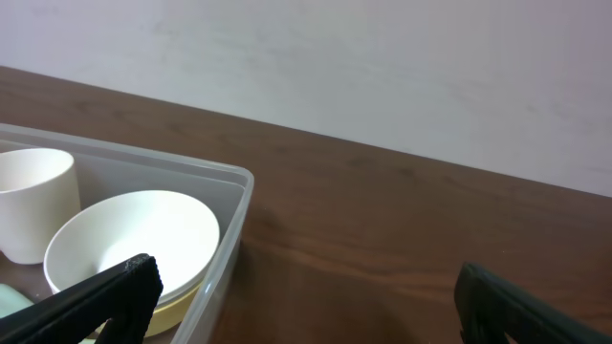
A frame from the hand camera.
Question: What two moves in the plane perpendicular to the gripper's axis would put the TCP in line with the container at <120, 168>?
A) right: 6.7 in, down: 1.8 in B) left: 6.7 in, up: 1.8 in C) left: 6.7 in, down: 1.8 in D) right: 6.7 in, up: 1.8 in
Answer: C

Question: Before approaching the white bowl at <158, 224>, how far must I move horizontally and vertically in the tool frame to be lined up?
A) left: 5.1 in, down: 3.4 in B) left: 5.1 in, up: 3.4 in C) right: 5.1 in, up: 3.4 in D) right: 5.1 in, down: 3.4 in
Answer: A

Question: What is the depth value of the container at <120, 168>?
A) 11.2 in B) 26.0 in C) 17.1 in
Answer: A

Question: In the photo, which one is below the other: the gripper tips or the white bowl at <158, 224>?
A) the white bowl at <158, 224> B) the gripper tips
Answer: B

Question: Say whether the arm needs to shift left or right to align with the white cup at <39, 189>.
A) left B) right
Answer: A

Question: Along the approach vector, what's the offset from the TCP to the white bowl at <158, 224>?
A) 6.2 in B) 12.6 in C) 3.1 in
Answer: A

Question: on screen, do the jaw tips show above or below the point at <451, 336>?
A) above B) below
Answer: A

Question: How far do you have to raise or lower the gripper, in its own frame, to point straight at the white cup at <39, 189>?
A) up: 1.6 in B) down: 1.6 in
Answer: B

